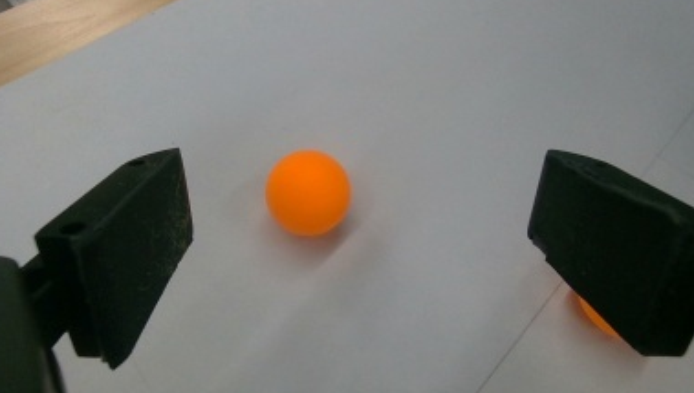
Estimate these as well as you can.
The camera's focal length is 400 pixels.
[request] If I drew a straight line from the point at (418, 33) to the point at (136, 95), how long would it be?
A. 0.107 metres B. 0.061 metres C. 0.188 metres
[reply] C. 0.188 metres
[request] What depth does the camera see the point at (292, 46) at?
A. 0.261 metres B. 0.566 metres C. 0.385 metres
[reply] A. 0.261 metres
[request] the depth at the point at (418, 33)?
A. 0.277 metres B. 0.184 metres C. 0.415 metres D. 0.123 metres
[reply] A. 0.277 metres
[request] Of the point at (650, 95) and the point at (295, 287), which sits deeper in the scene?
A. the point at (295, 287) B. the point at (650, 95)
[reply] B. the point at (650, 95)
